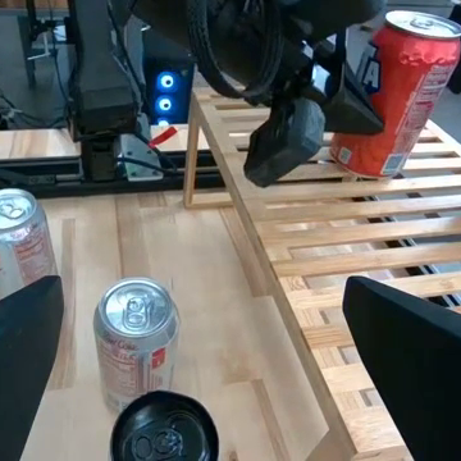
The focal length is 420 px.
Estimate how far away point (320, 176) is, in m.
0.37
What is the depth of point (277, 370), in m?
0.41
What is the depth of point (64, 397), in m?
0.38
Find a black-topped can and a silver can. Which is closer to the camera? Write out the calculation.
Black-topped can: pixel (165, 430), depth ≈ 21.0 cm
Silver can: pixel (136, 322), depth ≈ 30.0 cm
Compare the depths: 21.0 < 30.0
Closer: black-topped can
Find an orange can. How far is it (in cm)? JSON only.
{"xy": [410, 59], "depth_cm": 30.0}
